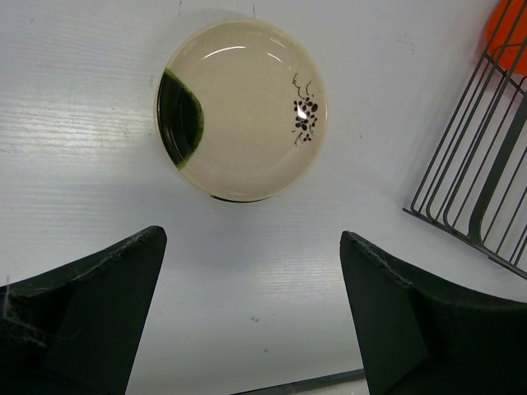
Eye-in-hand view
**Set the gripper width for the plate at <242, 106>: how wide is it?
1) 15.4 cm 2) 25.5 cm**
1

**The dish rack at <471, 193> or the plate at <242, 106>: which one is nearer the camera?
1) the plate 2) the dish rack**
1

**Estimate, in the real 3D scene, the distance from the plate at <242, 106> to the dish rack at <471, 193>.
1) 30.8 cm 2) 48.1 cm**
1

